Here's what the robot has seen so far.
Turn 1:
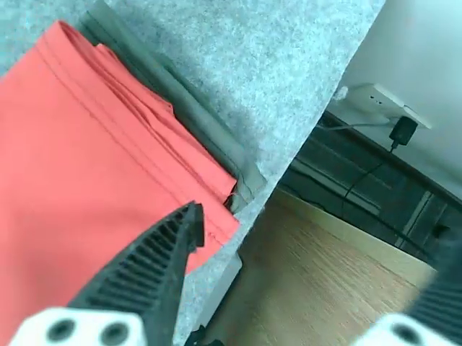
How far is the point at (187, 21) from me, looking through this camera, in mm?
208

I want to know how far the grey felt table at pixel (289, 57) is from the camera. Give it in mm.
221

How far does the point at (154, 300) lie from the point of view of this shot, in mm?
85

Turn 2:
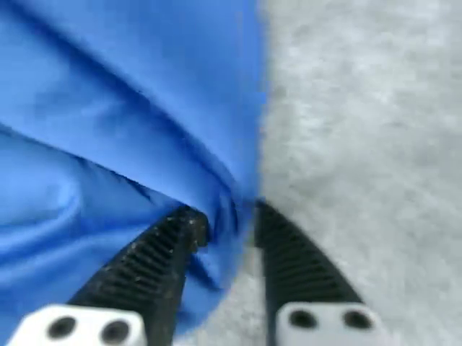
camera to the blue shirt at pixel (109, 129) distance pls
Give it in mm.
127

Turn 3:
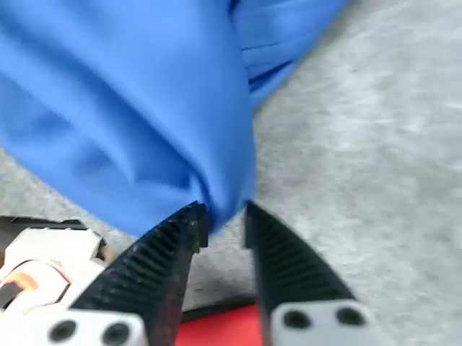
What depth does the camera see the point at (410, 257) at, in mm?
188

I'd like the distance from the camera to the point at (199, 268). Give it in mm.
218

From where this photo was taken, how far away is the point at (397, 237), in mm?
181

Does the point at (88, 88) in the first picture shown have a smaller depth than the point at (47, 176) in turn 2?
no

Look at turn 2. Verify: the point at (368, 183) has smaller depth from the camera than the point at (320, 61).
no

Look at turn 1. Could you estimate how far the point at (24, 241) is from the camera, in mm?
195

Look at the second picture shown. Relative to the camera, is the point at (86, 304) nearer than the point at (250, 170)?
yes

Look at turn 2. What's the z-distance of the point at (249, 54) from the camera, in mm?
114

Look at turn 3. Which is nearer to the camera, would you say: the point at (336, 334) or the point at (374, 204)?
point at (336, 334)

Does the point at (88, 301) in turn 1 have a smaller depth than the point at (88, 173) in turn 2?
yes

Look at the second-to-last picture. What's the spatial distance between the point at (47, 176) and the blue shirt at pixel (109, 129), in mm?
39

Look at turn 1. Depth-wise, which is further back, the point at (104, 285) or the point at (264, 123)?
point at (264, 123)

